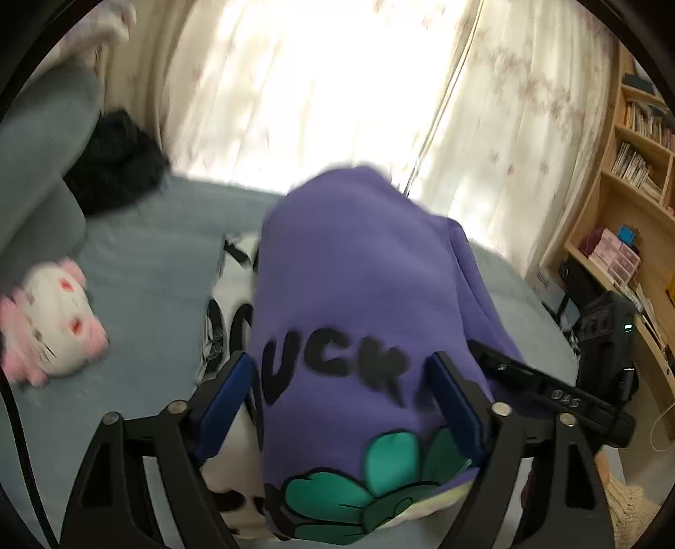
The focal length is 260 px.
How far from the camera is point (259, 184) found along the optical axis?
32.99 inches

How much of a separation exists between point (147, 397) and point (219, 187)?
2.257 feet

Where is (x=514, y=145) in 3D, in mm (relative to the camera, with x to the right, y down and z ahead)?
(716, -567, 750)

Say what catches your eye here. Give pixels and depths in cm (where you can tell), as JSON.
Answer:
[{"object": "light blue bed", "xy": [147, 275], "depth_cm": 36.4}, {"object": "dark garment", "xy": [113, 165]}, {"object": "grey-blue cushion", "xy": [42, 168]}, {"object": "bookshelf", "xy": [633, 168]}, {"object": "black-and-white garment", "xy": [230, 320], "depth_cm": 20.5}, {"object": "folded purple sweatshirt", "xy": [359, 275]}]

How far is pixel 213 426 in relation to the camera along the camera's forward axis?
0.224 feet

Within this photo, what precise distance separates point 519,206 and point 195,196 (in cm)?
121.0

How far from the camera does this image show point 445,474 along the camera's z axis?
0.256ft

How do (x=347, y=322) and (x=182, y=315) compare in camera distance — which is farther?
(x=182, y=315)

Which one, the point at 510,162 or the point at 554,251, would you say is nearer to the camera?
the point at 510,162

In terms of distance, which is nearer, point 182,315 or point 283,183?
point 182,315

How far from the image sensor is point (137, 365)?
0.806ft

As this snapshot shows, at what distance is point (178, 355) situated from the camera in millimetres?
285

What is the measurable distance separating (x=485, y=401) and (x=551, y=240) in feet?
4.539

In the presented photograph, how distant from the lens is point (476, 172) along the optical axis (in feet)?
2.752

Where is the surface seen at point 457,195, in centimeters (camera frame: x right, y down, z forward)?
(48.2, -36.1, 90.5)

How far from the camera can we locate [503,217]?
92.6 centimetres

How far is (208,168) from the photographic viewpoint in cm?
76.6

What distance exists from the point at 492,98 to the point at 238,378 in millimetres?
1122
